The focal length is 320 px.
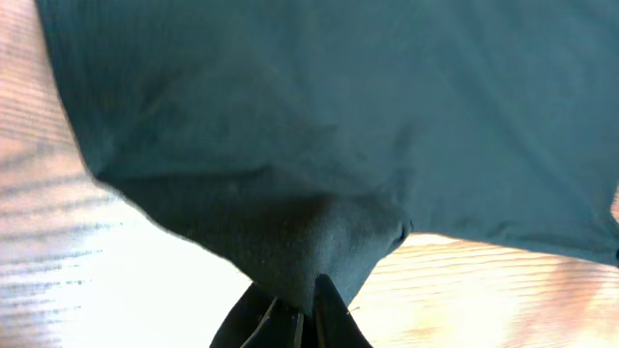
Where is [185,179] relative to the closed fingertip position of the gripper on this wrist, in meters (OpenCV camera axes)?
(-0.068, -0.031, 0.076)

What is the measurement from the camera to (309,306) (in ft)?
0.24

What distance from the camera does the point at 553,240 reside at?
0.37 m

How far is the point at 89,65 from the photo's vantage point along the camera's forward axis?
0.454 feet

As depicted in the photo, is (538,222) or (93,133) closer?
(93,133)

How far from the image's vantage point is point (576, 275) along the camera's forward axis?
43.8 cm

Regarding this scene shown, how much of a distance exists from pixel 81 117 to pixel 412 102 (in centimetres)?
20.0

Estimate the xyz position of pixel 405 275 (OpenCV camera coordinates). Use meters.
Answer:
(0.082, 0.087, 0.272)

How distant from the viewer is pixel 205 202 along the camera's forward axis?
0.579 feet

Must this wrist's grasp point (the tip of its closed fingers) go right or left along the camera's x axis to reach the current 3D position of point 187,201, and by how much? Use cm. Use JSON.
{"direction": "left", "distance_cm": 6.7}

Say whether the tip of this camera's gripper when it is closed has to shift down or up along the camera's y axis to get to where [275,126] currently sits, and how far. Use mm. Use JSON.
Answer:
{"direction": "up", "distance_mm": 62}

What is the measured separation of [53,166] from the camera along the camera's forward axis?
0.14 m

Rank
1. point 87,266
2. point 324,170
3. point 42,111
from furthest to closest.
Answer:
point 324,170, point 87,266, point 42,111

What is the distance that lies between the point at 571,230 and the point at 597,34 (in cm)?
22.7

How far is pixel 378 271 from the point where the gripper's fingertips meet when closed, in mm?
176

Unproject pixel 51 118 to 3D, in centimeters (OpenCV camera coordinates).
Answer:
(-11.5, -2.5, 13.8)

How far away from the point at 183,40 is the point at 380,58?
12.2 centimetres

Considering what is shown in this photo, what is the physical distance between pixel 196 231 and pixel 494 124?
0.26 meters

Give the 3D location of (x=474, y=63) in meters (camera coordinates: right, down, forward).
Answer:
(0.129, -0.088, 0.246)

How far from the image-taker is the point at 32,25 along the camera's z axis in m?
0.13

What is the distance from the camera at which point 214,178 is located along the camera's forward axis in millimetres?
178

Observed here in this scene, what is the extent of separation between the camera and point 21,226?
0.14 metres

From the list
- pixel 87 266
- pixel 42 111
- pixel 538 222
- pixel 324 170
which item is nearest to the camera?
pixel 42 111

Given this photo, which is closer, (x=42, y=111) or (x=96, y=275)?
(x=42, y=111)

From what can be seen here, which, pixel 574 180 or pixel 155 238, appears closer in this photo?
pixel 155 238

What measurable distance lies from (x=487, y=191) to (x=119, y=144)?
0.30 meters
